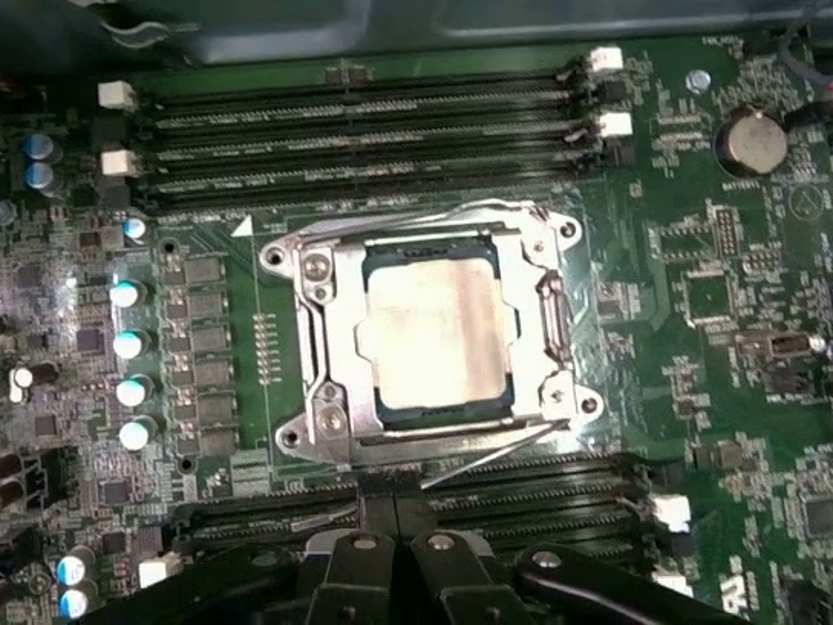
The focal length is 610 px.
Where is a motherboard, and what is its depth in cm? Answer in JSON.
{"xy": [725, 348], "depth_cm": 19.7}
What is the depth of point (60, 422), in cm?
18.1
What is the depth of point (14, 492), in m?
0.171
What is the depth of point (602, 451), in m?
0.191
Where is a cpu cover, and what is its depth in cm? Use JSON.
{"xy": [424, 235], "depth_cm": 18.7}
